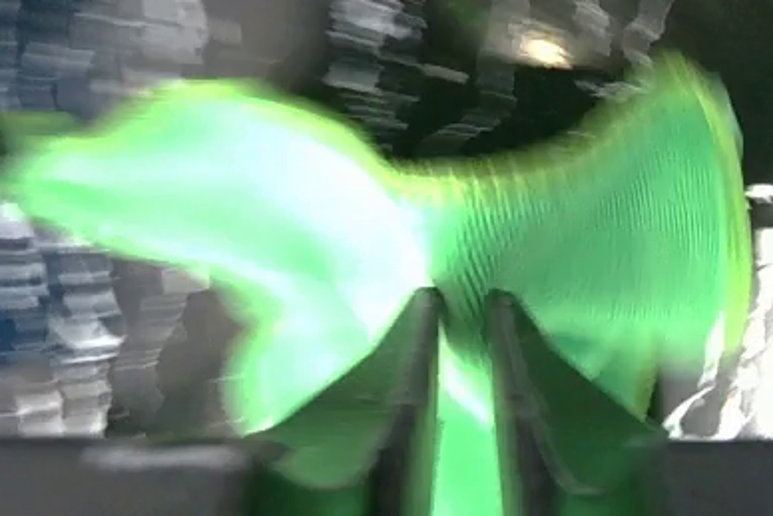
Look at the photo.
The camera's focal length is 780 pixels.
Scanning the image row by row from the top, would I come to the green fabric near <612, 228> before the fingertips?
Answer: Yes.
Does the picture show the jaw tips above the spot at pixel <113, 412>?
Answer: Yes.
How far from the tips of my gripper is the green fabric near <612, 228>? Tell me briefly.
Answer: The distance from the fingertips to the green fabric near <612, 228> is 2.0 in.
